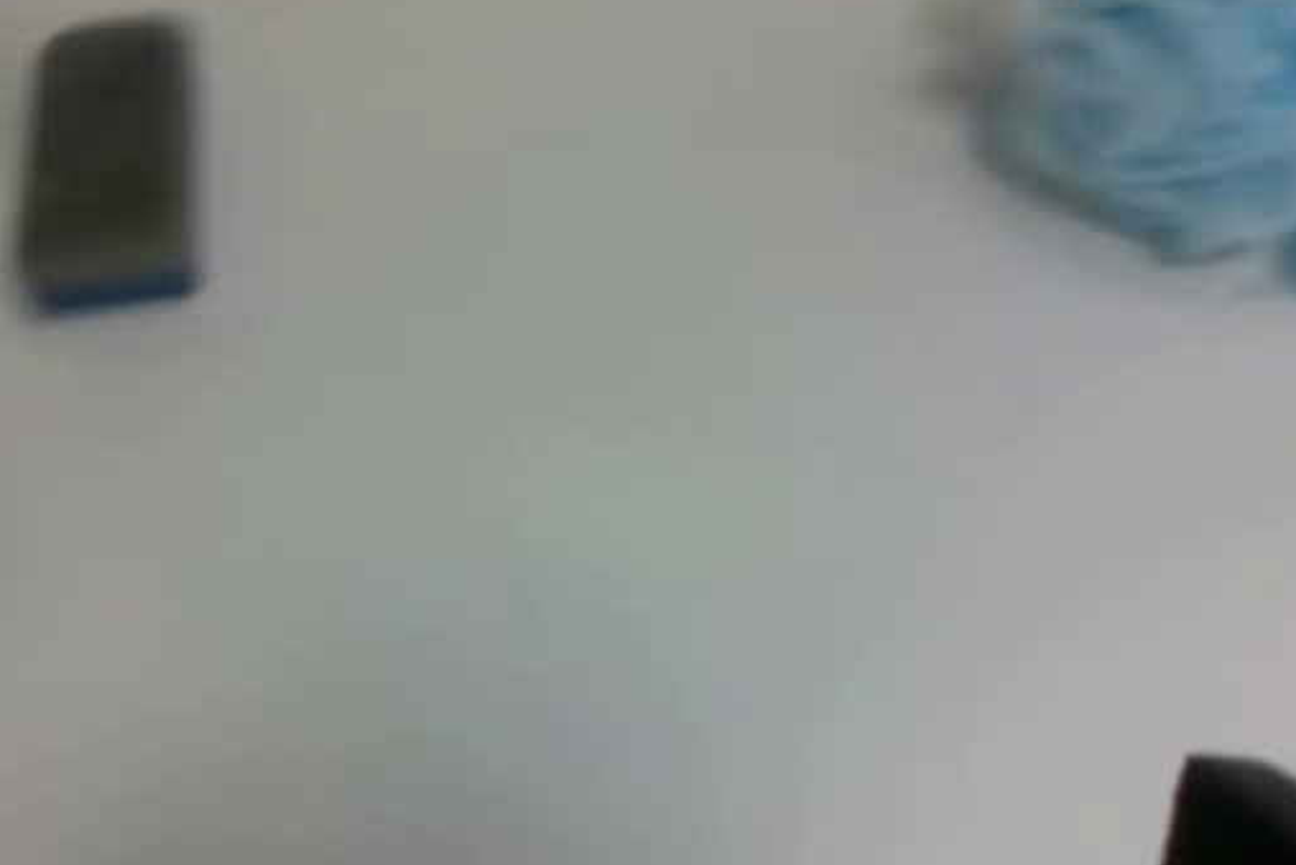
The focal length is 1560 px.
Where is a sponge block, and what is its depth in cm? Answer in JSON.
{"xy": [105, 162], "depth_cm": 52.5}
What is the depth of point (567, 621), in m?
0.432
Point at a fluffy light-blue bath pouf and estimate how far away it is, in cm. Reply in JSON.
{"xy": [1187, 88], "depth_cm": 44.4}
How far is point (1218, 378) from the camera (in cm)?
47.6
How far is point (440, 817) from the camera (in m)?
0.401
